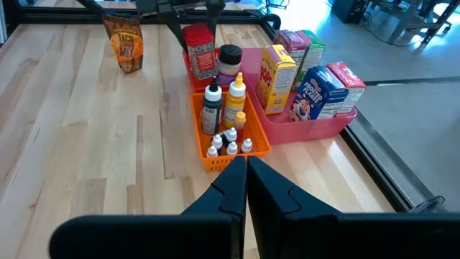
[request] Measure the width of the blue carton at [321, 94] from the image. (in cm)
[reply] Probably around 8.1cm.
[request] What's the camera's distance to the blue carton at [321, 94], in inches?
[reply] About 15.5in.
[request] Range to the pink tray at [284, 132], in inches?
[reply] I'd estimate 16.6in.
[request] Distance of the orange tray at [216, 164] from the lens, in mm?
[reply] Maybe 372mm.
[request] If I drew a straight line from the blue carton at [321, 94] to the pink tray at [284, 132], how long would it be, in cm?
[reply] About 8.9cm, straight-line.
